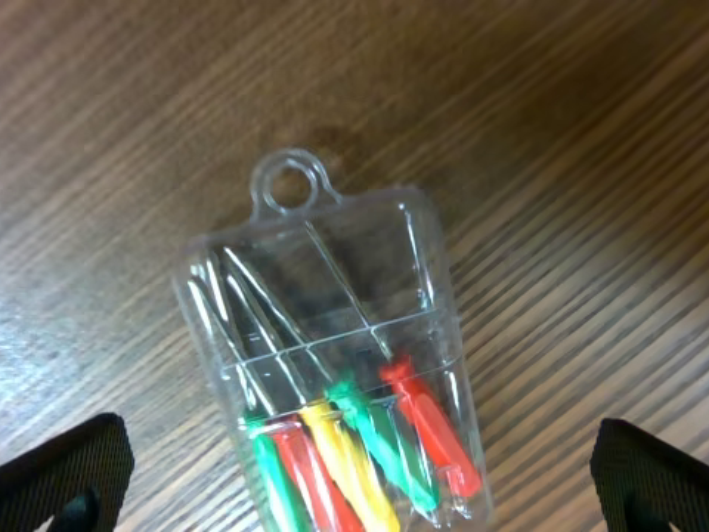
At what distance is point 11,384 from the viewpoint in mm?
146

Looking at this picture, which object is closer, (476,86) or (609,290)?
(476,86)

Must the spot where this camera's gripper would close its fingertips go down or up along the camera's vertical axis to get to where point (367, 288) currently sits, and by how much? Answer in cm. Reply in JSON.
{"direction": "up", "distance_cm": 2.8}

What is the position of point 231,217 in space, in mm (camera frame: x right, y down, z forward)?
(-36, -14, 139)

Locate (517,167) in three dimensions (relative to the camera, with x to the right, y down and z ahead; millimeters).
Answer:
(49, -30, 143)

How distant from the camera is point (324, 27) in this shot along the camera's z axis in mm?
129

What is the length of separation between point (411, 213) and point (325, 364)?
0.177ft

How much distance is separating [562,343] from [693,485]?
9.5 centimetres

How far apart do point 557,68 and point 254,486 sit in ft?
0.53

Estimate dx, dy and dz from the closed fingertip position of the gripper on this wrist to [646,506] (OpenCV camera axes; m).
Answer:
(0.047, 0.005, -0.016)

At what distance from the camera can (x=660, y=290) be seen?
0.16 meters

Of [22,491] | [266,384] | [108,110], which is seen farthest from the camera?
[266,384]

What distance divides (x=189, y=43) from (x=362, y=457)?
132mm

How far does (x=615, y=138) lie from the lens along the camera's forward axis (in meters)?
0.14

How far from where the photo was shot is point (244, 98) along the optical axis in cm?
13.1

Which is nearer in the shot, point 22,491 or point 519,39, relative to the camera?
point 22,491

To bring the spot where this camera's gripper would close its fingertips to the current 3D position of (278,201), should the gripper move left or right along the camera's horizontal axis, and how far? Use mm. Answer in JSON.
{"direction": "left", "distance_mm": 23}

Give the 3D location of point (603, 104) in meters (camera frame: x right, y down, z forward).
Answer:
(0.074, -0.048, 0.141)

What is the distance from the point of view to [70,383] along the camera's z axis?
0.483 feet

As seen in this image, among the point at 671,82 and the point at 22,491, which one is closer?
the point at 22,491

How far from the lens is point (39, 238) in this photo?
136mm

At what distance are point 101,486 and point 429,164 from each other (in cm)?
11.1

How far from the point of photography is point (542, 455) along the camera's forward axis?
170 mm

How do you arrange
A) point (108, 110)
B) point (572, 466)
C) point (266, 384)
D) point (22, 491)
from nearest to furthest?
point (22, 491) < point (108, 110) < point (266, 384) < point (572, 466)

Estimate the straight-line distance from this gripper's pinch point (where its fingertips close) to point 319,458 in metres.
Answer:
0.07

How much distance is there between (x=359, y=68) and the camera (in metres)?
0.13

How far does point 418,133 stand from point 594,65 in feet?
0.18
